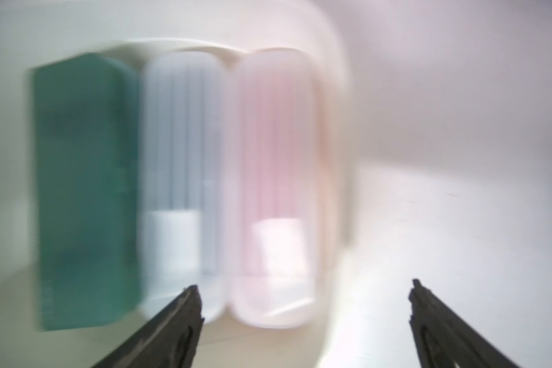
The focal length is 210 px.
What is the Euclidean distance from the gripper fingertips to the dark green case at pixel (85, 89)? A rough figure will do. Write numbers in words.
Twenty-three centimetres
